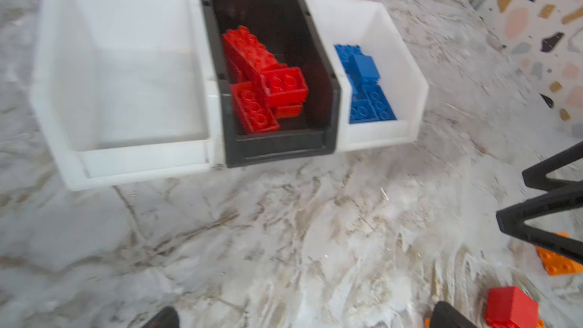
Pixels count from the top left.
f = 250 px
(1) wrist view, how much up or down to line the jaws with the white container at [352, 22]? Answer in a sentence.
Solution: For the arm to point straight at the white container at [352, 22], its up/down shift in the gripper's own frame is 10.7 centimeters up.
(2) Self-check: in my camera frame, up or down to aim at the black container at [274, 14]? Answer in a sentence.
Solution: To line up on the black container at [274, 14], the camera view shows the gripper should go up.
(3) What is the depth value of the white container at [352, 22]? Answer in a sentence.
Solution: The white container at [352, 22] has a depth from the camera of 35.7 centimeters.
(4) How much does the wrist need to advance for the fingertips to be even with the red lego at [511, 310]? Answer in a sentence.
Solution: Projected onto the approach axis, the distance from the fingertips to the red lego at [511, 310] comes to 11.6 centimeters.
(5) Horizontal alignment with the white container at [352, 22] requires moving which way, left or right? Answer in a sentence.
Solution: With the gripper as reference, the white container at [352, 22] sits to the right.
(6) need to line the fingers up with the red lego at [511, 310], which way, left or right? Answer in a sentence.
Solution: Compared with the jaws, the red lego at [511, 310] is off to the right.
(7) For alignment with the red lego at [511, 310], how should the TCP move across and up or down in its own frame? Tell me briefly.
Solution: Move 22.1 centimeters right and 14.9 centimeters down.
